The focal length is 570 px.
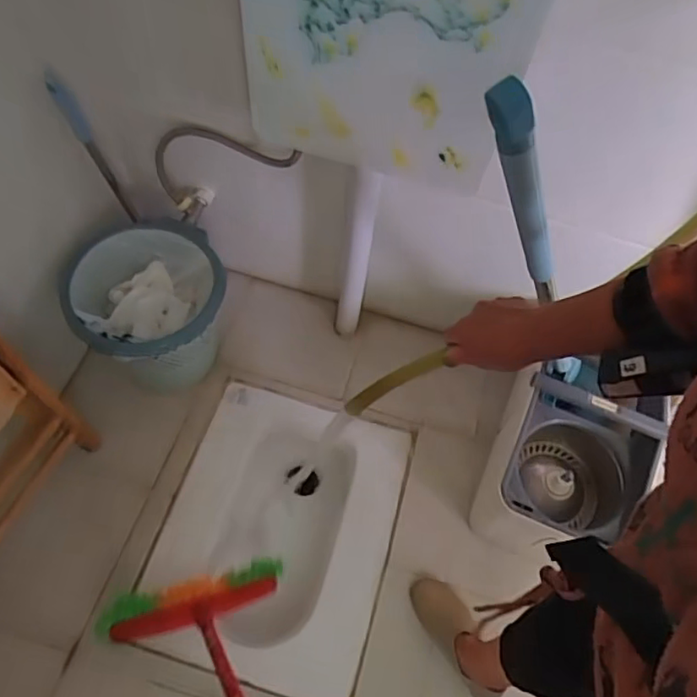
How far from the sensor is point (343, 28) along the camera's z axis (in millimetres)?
662

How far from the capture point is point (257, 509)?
1229 millimetres

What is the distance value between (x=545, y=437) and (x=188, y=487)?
0.713m

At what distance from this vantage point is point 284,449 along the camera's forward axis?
49.05 inches

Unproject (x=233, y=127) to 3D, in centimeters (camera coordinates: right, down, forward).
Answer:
(-19.4, -37.3, 97.0)

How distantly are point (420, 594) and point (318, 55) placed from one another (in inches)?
35.67

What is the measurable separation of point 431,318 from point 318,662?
718 millimetres

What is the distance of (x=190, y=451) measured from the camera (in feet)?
3.839

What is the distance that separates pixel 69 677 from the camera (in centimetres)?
93.7

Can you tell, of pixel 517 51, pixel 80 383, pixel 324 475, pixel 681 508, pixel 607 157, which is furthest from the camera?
pixel 324 475

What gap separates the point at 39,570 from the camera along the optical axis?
104.0cm

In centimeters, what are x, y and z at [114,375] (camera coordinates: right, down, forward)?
(-45.9, 5.3, 113.5)

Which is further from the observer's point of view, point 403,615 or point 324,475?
point 324,475

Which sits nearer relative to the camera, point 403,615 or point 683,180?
point 683,180

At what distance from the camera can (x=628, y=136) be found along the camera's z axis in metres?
0.804

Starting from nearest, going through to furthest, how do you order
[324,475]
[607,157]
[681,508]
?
[681,508], [607,157], [324,475]

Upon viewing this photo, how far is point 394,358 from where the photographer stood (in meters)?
1.295

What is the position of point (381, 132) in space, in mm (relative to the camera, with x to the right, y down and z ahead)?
(45, -294, 779)

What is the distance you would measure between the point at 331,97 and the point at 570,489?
74.4 centimetres

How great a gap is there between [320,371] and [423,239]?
0.389 meters

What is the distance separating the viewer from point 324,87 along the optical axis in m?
0.742

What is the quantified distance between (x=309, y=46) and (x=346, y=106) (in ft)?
0.294

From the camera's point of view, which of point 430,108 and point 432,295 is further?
point 432,295
